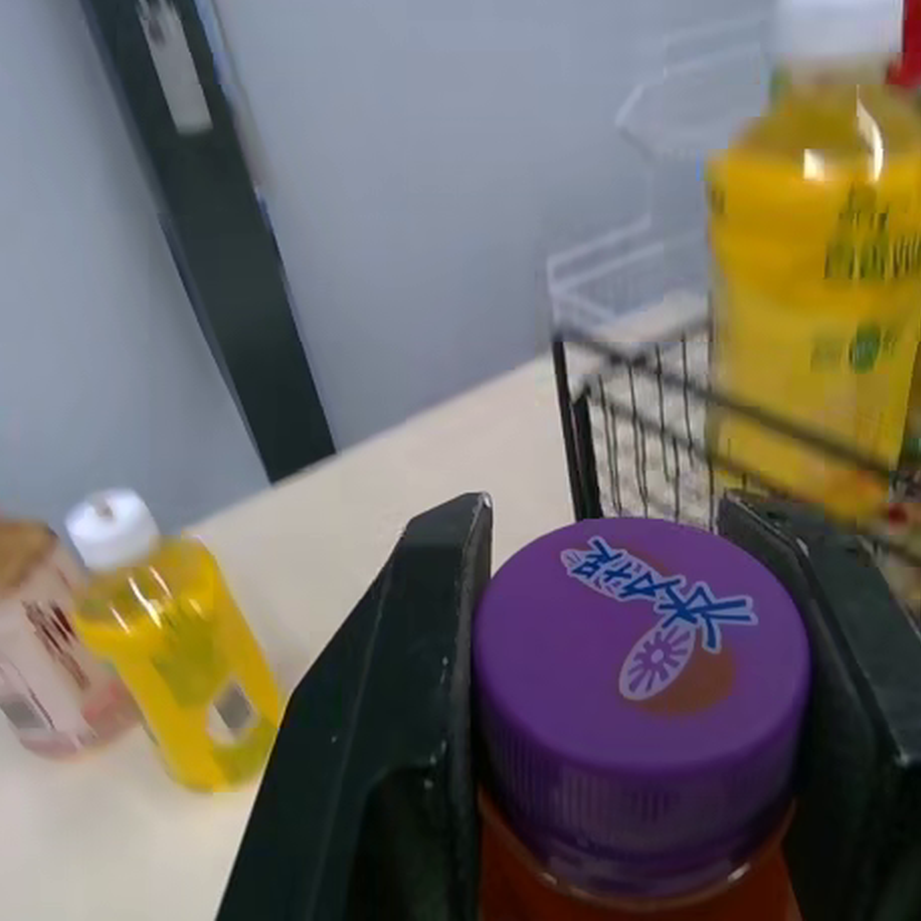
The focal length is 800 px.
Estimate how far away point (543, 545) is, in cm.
8.1
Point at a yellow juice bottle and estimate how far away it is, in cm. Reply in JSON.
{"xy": [157, 614], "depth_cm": 32.0}
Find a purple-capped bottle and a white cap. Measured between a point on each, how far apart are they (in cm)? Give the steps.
Purple-capped bottle: at (640, 648), depth: about 6.8 cm
White cap: at (113, 527), depth: about 30.9 cm
Offset in the image plane: about 17.6 cm
Depth offset = 30.9 - 6.8 = 24.1 cm
Distance = sqrt(offset in the image plane^2 + depth offset^2) = sqrt(17.6^2 + 24.1^2) = 29.8 cm
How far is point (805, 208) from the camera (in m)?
0.195
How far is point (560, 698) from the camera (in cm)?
6.5
